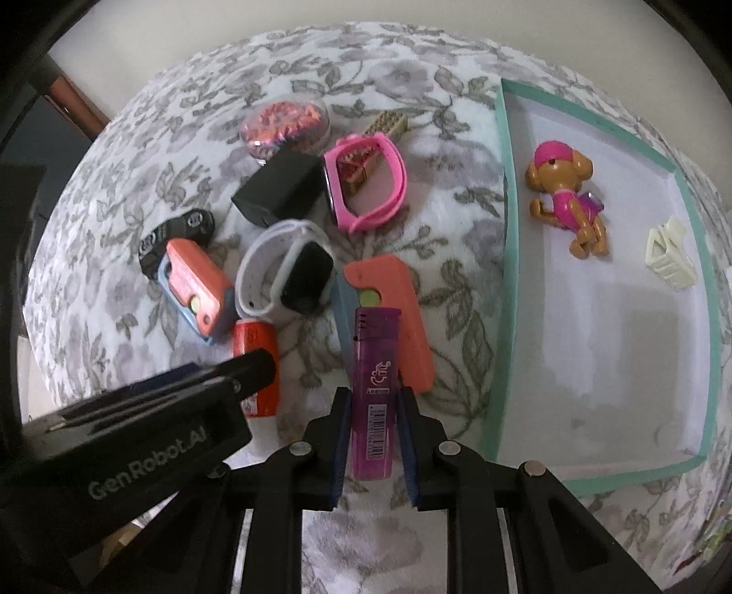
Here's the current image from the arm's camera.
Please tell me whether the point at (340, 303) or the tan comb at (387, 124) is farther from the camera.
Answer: The tan comb at (387, 124) lies farther out.
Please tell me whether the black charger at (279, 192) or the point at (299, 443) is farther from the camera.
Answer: The black charger at (279, 192) lies farther out.
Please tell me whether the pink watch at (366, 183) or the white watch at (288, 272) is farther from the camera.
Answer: The pink watch lies farther out.
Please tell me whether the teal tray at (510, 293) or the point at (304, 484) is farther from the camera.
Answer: The teal tray at (510, 293) lies farther out.
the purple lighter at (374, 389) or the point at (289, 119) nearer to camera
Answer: It looks like the purple lighter at (374, 389) is nearer.
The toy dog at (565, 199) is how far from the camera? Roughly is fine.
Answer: Somewhere near 0.13m.
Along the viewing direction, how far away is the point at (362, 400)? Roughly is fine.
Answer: That's 0.11m.
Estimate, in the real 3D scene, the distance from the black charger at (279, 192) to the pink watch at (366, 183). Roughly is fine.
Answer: I get 0.06m.
